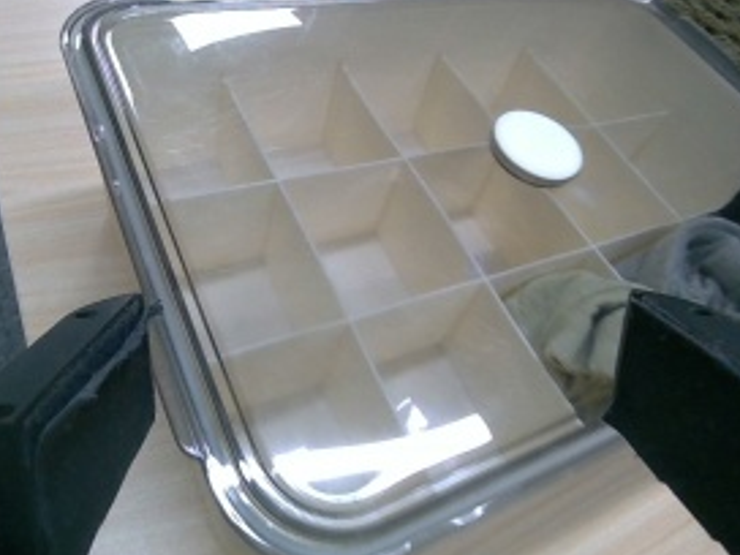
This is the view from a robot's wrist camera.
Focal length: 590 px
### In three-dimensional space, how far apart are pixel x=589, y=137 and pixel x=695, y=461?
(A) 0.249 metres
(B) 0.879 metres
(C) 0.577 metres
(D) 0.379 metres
(A) 0.249 metres

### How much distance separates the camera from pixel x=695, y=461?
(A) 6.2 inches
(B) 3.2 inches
(B) 3.2 inches

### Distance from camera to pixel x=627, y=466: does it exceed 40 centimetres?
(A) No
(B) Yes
(A) No

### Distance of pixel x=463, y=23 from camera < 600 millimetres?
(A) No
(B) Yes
(B) Yes

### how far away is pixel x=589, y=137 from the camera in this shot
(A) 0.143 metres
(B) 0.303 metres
(B) 0.303 metres

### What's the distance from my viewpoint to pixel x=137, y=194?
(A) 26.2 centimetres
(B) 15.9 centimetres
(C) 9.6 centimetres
(B) 15.9 centimetres

